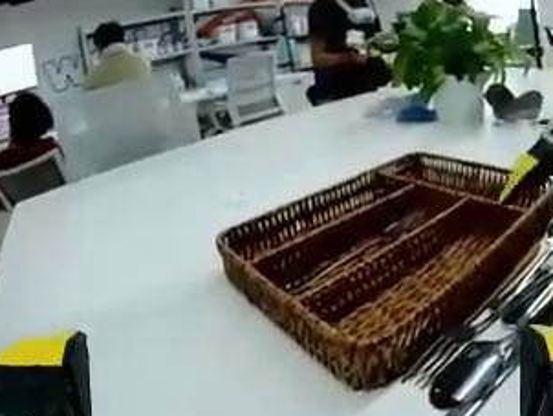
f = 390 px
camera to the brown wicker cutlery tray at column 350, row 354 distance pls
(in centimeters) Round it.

Around 25 cm.

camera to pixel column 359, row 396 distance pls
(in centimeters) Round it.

Around 26 cm.

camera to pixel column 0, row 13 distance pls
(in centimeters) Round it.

Around 314 cm.

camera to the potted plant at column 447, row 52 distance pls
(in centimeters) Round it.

Around 78 cm.

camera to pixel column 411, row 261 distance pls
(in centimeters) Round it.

Around 37 cm.

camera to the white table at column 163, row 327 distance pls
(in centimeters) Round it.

Around 36 cm.

